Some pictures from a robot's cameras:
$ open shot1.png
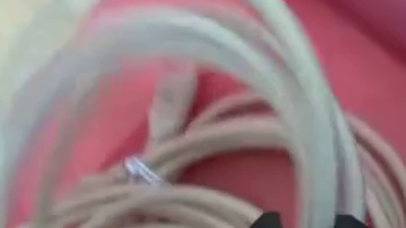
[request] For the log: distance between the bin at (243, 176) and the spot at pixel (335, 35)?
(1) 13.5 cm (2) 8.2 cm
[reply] (2) 8.2 cm
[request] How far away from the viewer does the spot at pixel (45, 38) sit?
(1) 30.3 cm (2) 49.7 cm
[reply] (1) 30.3 cm
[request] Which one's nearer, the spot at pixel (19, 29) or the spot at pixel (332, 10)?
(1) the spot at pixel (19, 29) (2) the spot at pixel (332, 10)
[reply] (2) the spot at pixel (332, 10)
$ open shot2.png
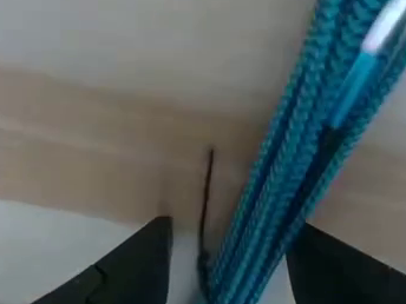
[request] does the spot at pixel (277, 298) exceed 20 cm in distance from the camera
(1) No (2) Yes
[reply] (1) No
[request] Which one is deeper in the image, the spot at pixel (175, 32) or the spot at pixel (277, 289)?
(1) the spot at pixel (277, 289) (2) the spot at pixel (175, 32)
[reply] (1) the spot at pixel (277, 289)
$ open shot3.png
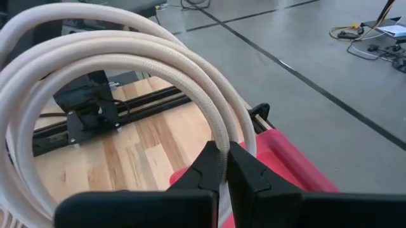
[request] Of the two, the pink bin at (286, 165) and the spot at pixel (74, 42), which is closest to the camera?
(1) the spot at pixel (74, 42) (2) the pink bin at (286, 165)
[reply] (1) the spot at pixel (74, 42)
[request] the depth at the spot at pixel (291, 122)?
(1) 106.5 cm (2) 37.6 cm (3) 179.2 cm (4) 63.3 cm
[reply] (3) 179.2 cm
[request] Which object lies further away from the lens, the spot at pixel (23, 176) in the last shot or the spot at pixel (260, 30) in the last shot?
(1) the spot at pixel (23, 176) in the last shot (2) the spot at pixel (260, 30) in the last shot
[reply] (2) the spot at pixel (260, 30) in the last shot
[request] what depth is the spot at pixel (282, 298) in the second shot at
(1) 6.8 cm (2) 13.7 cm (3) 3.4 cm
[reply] (2) 13.7 cm
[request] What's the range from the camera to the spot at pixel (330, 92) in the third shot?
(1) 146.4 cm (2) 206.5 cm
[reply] (2) 206.5 cm
